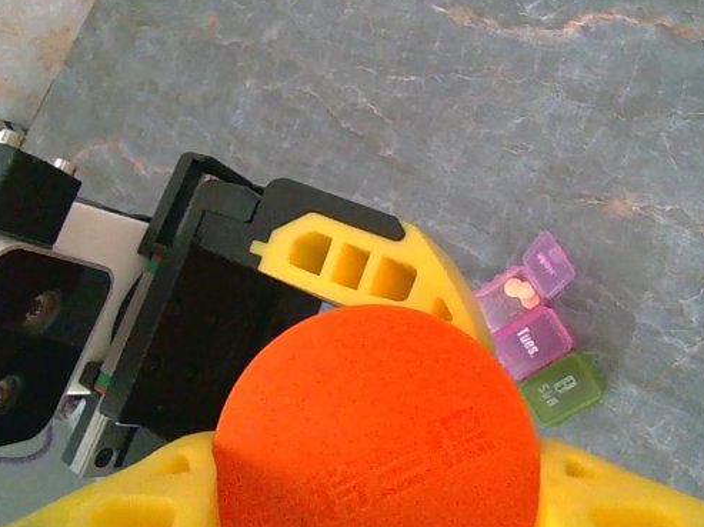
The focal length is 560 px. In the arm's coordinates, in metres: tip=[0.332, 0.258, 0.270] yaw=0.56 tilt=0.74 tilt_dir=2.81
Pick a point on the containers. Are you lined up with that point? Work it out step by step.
Containers: pixel (537, 332)
Spot straight below the gripper: (387, 472)
Offset right in the image ≈ -0.035 m (measured parallel to the ground, though from here the point appears right of the landing spot)
Offset up in the image ≈ 0.018 m
Image right, in the arm's axes = (cos(yaw), sin(yaw)) = (cos(0.56), sin(0.56)) = (0.847, 0.531)
Image up, in the arm's axes = (-sin(yaw), cos(yaw)) = (-0.531, 0.847)
Move = offset right × image right + offset up × image up = -0.035 × (0.847, 0.531) + 0.018 × (-0.531, 0.847) = (-0.039, -0.003) m
Target = tip + move = (0.332, 0.258) + (-0.039, -0.003) = (0.293, 0.255) m
Distance to move = √((-0.039)² + (-0.003)²) = 0.039 m
Lined up (within 0.02 m)? 0.039 ≥ 0.02, so no
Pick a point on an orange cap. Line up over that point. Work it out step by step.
Orange cap: pixel (377, 453)
Spot straight below the gripper: (387, 472)
Offset right in the image ≈ 0.005 m
Offset up in the image ≈ 0.006 m
Image right, in the arm's axes = (cos(yaw), sin(yaw)) = (cos(0.56), sin(0.56)) = (0.847, 0.531)
Image up, in the arm's axes = (-sin(yaw), cos(yaw)) = (-0.531, 0.847)
Move = offset right × image right + offset up × image up = 0.005 × (0.847, 0.531) + 0.006 × (-0.531, 0.847) = (0.001, 0.008) m
Target = tip + move = (0.332, 0.258) + (0.001, 0.008) = (0.333, 0.266) m
Distance to move = √(0.001² + 0.008²) = 0.008 m
Lined up to begin with (within 0.02 m)? 0.008 < 0.02, so yes
